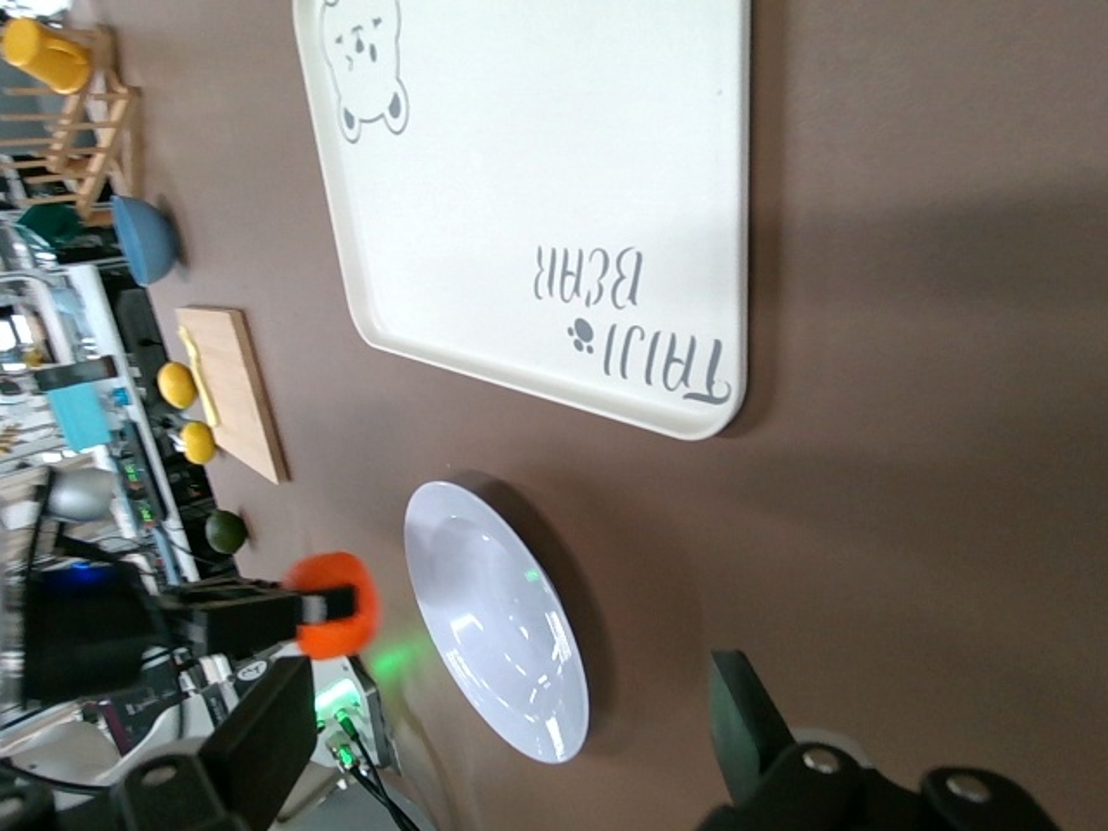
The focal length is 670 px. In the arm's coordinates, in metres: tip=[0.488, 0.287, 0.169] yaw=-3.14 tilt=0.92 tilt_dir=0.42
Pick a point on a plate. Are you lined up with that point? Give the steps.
Plate: at (494, 615)
Spot straight below the gripper: (857, 449)
Gap right in the image: about -0.247 m
Gap up in the image: about -0.245 m
Image right, in the arm's axes = (cos(yaw), sin(yaw)) = (cos(-3.14), sin(-3.14)) = (-1.000, -0.002)
Image up, in the arm's axes = (-sin(yaw), cos(yaw)) = (0.002, -1.000)
Move = gap right * image right + gap up * image up = -0.247 * (-1.000, -0.002) + (-0.245) * (0.002, -1.000) = (0.247, 0.245) m
New position = tip + move = (0.488, 0.287) + (0.247, 0.245) = (0.735, 0.532) m
Distance to move = sqrt(0.247^2 + 0.245^2) = 0.348 m
Lined up (within 0.02 m)? 0.348 >= 0.02, so no
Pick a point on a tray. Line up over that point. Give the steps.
Tray: at (537, 163)
Spot straight below the gripper: (857, 449)
Gap right in the image: about -0.189 m
Gap up in the image: about 0.094 m
Image right, in the arm's axes = (cos(yaw), sin(yaw)) = (cos(-3.14), sin(-3.14)) = (-1.000, -0.002)
Image up, in the arm's axes = (-sin(yaw), cos(yaw)) = (0.002, -1.000)
Move = gap right * image right + gap up * image up = -0.189 * (-1.000, -0.002) + 0.094 * (0.002, -1.000) = (0.189, -0.094) m
New position = tip + move = (0.488, 0.287) + (0.189, -0.094) = (0.677, 0.193) m
Distance to move = sqrt(0.189^2 + (-0.094)^2) = 0.211 m
Lined up to begin with (within 0.02 m)? 0.211 >= 0.02, so no
